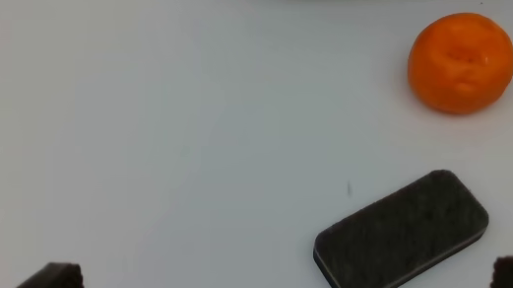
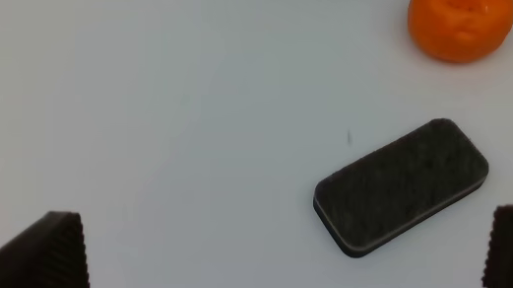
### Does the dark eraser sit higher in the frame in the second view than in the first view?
yes

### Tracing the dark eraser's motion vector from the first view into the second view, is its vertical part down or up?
up

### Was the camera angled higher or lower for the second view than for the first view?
lower

